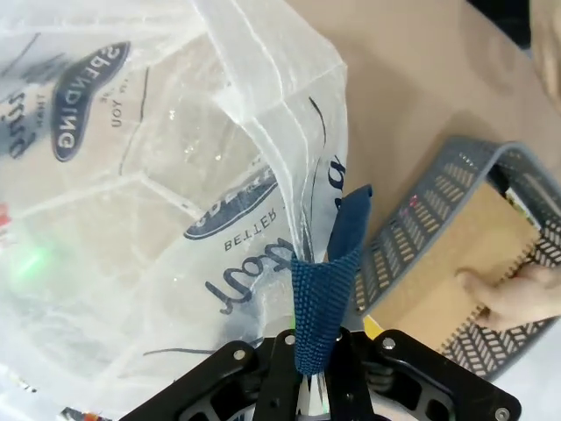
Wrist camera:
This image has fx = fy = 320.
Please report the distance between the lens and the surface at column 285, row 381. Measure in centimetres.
8.2 cm
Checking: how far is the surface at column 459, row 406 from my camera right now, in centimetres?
6.6 cm
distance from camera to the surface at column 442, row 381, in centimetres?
7.7 cm
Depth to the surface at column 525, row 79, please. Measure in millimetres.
260 mm
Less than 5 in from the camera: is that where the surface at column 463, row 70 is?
No
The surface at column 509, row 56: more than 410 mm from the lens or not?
No
